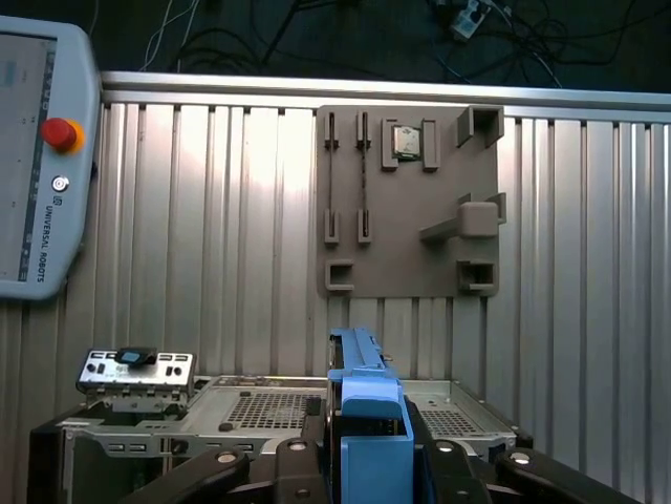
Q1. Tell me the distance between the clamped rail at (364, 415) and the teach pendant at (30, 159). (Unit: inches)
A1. 19.0 inches

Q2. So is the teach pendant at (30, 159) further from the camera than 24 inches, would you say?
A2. nope

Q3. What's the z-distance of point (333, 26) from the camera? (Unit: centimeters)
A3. 131.3 centimeters

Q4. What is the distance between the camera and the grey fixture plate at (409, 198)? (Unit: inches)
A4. 18.5 inches

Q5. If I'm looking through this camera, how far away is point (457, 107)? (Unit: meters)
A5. 0.475 meters

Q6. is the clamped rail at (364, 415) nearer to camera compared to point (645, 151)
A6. yep

